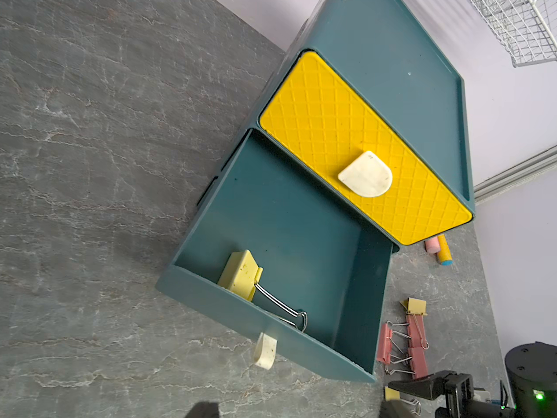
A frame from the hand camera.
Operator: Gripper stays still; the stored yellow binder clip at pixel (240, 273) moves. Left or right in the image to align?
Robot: Right
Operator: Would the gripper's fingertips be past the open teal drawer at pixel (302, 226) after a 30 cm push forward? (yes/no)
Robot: Yes
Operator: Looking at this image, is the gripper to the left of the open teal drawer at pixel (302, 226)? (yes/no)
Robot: Yes
